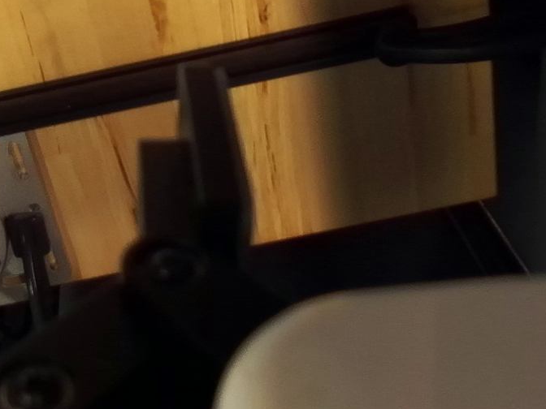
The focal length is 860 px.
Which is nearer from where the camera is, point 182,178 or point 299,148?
point 182,178

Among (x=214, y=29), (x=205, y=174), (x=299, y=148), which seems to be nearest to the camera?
(x=205, y=174)

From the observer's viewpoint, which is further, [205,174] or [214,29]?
[214,29]

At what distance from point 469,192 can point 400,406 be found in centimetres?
54.1

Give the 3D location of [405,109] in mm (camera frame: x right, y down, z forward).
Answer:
(79, -60, 553)

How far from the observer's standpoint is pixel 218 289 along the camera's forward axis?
101 millimetres

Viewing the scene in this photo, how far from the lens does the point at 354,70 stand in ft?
1.736

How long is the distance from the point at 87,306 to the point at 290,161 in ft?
1.504

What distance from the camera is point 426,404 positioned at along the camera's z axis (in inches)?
2.88

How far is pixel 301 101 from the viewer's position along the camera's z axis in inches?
21.08

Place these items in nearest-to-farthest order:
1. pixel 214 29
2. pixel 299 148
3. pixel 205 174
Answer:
pixel 205 174, pixel 214 29, pixel 299 148

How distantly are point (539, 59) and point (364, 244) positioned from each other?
294 mm

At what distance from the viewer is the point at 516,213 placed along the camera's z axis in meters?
0.777

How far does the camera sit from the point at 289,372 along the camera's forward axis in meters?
0.076

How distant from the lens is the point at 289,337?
7.9cm

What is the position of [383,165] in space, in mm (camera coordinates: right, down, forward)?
(68, -26, 575)

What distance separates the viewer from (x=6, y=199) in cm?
54.0

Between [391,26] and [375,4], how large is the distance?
18mm

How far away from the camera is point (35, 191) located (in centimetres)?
54.0

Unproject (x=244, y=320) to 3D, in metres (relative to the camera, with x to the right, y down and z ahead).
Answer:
(-0.003, 0.012, 0.096)

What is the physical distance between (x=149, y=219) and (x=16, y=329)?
507 mm
